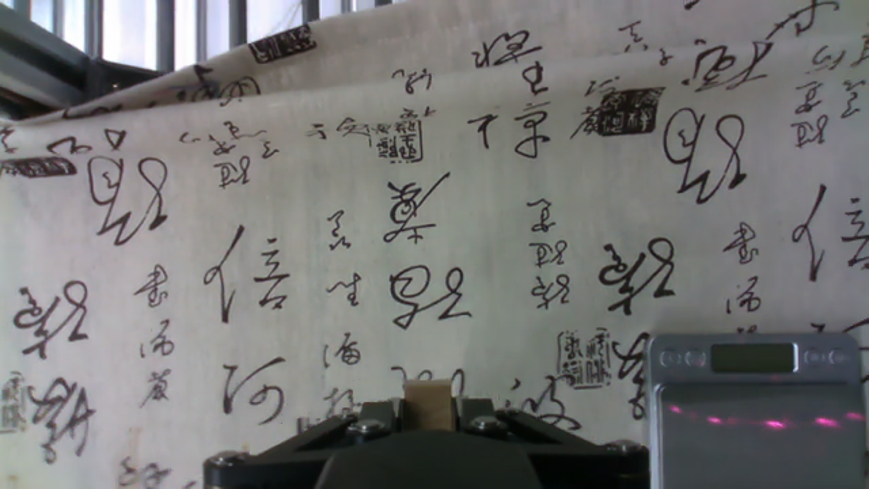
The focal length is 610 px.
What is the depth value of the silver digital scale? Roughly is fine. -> 30 cm.
